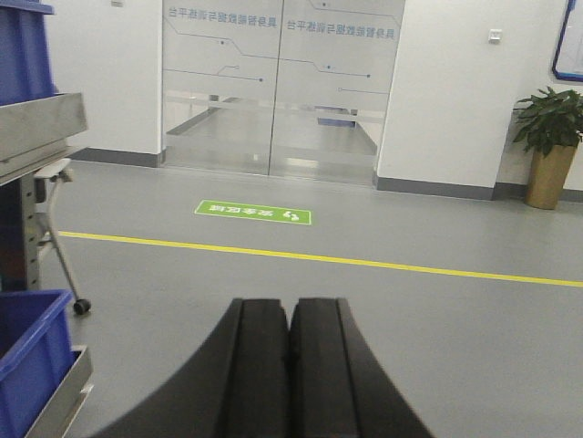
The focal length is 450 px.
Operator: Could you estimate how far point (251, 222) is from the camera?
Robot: 277cm
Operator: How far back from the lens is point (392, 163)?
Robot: 368cm
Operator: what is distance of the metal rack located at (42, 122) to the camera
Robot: 72cm
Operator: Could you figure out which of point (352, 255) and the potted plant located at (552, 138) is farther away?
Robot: The potted plant located at (552, 138)
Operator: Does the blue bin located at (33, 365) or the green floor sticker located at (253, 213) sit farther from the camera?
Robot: The green floor sticker
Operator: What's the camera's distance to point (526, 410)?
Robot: 143cm
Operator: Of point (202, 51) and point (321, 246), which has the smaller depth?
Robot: Point (321, 246)
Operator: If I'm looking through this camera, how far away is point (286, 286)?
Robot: 206cm
